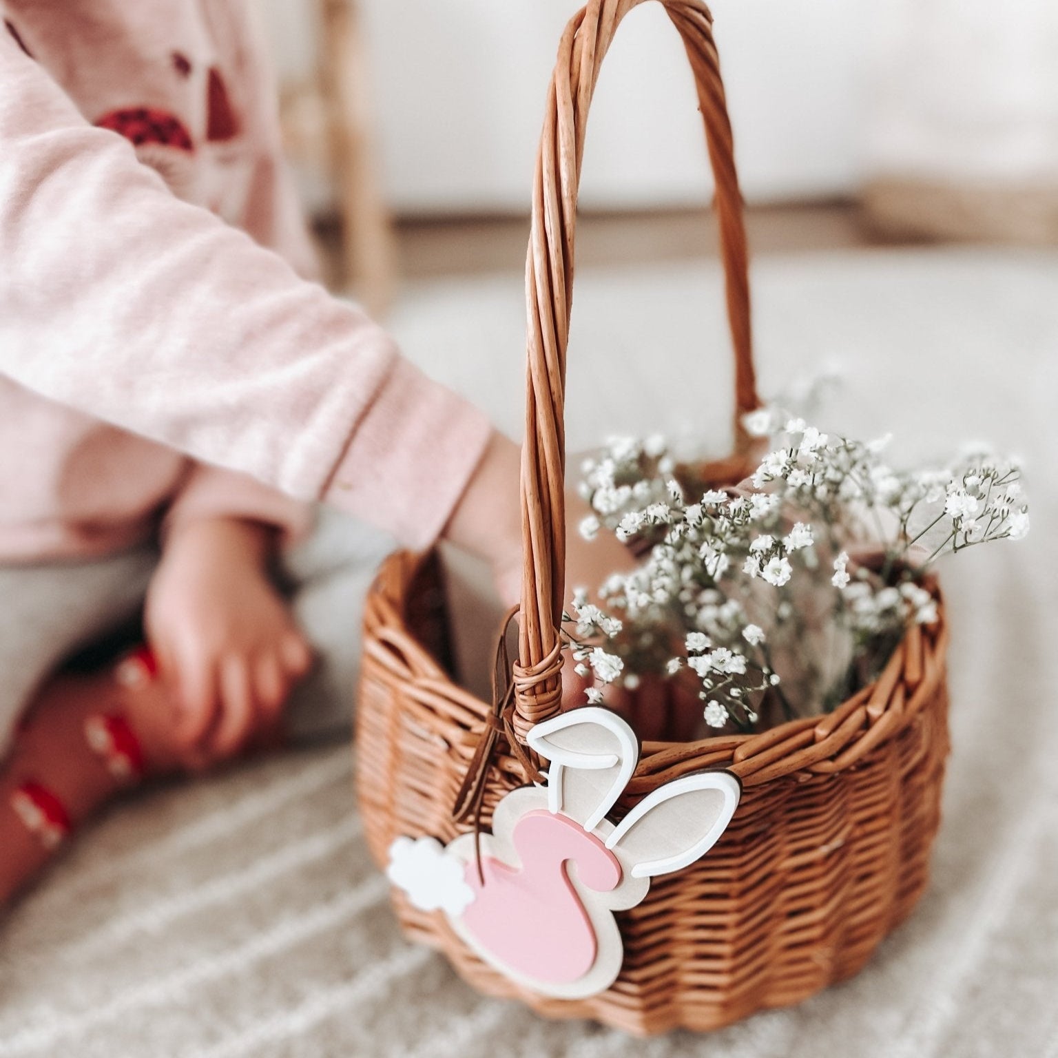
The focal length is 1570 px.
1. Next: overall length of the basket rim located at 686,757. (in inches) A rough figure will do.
6 in
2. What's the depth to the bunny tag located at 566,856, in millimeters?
451 mm
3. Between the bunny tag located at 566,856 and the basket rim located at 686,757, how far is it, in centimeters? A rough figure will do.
4 cm
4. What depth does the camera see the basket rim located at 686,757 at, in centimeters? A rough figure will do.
45 cm
